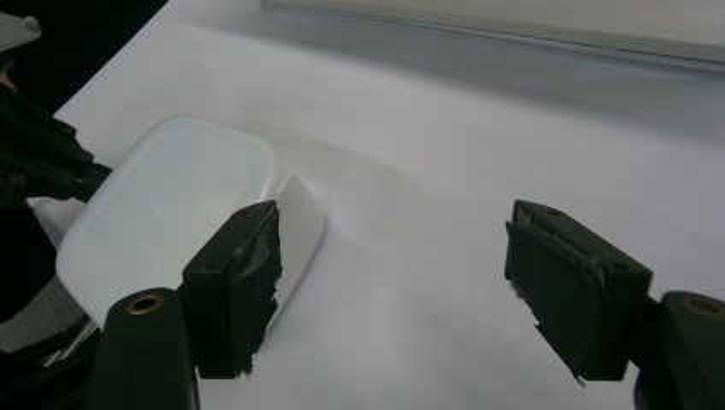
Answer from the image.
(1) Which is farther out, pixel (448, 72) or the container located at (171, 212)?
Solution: pixel (448, 72)
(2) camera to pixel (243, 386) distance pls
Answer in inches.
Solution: about 7.7 inches
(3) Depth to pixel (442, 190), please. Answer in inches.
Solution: about 8.1 inches
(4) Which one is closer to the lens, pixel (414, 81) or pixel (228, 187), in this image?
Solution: pixel (228, 187)
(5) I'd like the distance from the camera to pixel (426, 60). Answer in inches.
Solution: about 10.2 inches
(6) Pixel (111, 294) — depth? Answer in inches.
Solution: about 7.0 inches
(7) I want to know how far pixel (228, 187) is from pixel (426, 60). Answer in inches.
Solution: about 6.5 inches
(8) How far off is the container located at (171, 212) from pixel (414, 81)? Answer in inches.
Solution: about 6.8 inches
